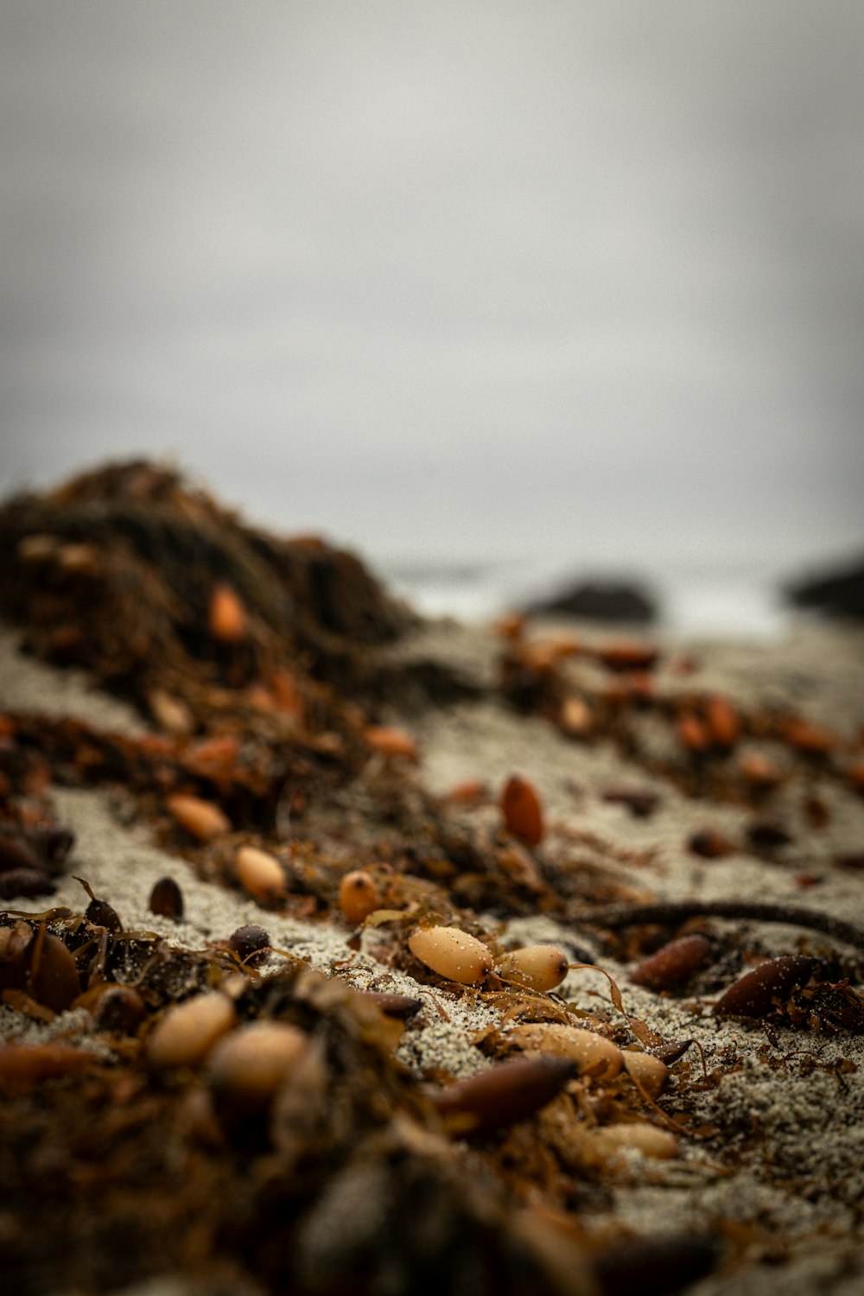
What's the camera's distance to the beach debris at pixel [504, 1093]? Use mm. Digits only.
332
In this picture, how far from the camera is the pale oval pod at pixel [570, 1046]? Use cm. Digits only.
35.8
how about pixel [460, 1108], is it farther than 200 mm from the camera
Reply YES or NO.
YES
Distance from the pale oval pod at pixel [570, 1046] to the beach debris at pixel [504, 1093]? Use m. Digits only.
0.037
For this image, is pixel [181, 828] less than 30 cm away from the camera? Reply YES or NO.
NO
